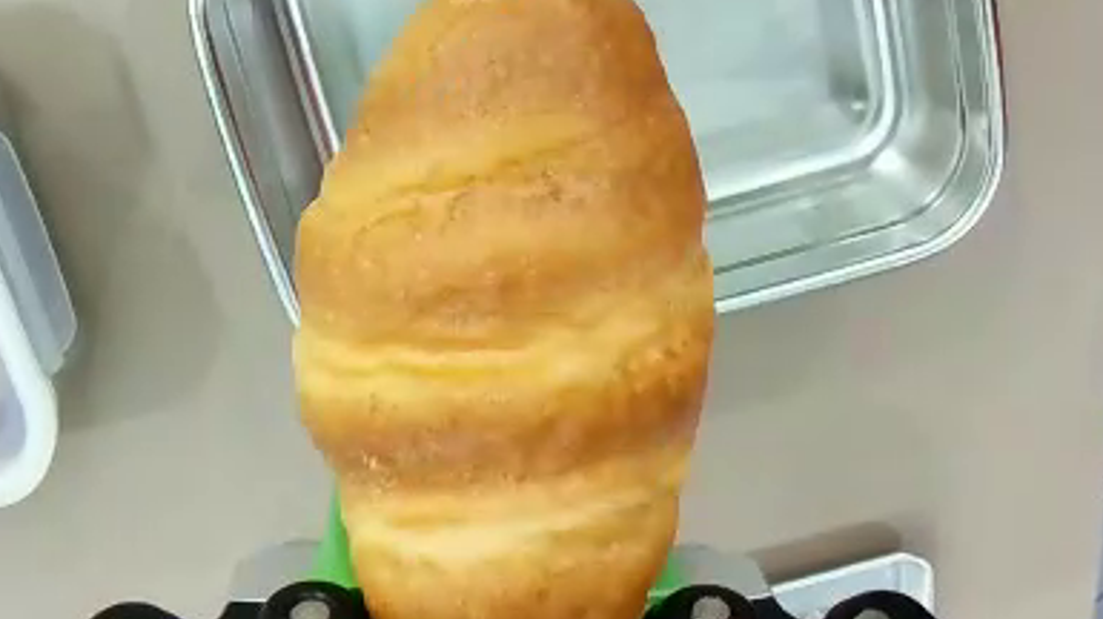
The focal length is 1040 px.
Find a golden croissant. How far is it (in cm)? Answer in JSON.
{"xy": [511, 351], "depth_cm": 10.2}
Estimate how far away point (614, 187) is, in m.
0.102
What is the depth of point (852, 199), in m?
0.277
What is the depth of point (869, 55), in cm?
28.3
